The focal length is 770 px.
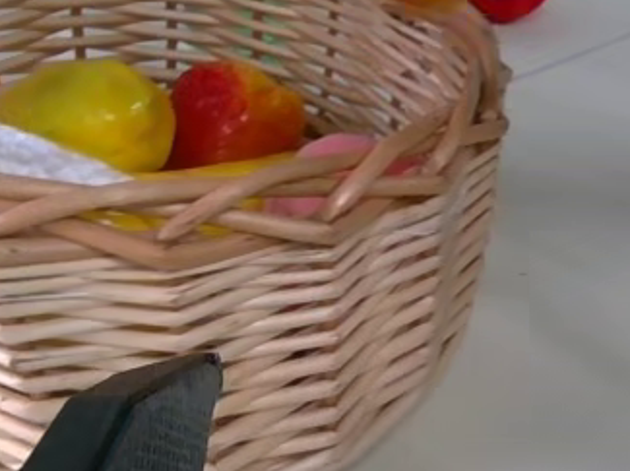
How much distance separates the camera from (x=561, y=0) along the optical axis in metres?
0.548

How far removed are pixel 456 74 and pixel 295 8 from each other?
7.8 cm

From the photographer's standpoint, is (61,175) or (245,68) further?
(245,68)

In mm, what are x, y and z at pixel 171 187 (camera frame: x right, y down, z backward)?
(-26, -8, -145)

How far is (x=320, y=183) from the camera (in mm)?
156

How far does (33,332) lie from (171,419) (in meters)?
0.082

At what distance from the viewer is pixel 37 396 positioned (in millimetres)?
171

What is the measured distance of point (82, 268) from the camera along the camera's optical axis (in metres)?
0.149

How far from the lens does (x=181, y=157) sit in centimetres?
28.6

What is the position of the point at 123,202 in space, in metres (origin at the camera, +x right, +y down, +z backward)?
(-0.034, -0.005, -0.143)

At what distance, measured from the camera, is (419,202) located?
0.563 ft

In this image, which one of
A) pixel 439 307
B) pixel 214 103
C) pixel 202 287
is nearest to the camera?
pixel 202 287

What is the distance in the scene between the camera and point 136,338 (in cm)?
16.1

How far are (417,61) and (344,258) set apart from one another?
12.4 cm

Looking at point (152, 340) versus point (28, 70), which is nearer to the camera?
point (152, 340)

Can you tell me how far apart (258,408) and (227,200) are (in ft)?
0.191

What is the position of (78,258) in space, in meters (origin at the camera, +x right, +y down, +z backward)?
(-0.044, 0.005, -0.149)

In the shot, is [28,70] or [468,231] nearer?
[468,231]

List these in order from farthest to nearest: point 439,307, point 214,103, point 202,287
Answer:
1. point 214,103
2. point 439,307
3. point 202,287

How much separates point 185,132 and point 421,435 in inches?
5.42

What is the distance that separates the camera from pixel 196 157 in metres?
0.285

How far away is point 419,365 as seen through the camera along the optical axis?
0.687ft

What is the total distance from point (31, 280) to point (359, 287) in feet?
0.222
